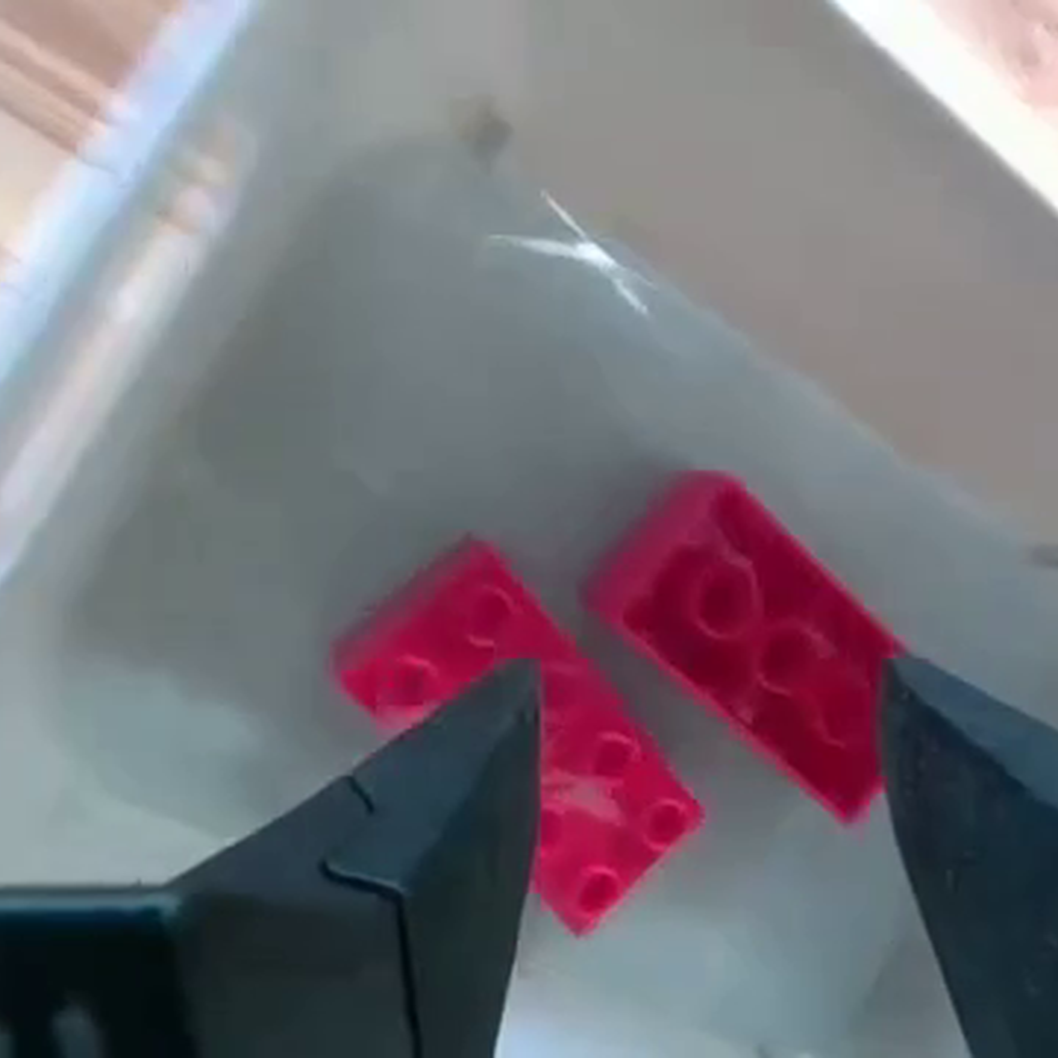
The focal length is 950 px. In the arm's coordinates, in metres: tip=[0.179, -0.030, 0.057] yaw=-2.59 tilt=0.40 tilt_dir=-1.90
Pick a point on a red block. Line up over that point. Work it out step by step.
Red block: pixel (712, 586)
Spot straight below the gripper: (571, 593)
Gap right in the image ≈ 0.020 m
Gap up in the image ≈ 0.003 m
Image right, in the arm's axes = (cos(yaw), sin(yaw)) = (cos(-2.59), sin(-2.59)) = (-0.852, -0.524)
Image up, in the arm's axes = (-sin(yaw), cos(yaw)) = (0.524, -0.852)
Move = gap right × image right + gap up × image up = 0.020 × (-0.852, -0.524) + 0.003 × (0.524, -0.852) = (-0.015, -0.013) m
Target = tip + move = (0.179, -0.030) + (-0.015, -0.013) = (0.164, -0.043) m
Length of the move = √((-0.015)² + (-0.013)²) = 0.01985 m
Lined up to begin with (within 0.02 m)? 0.01985 < 0.02, so yes
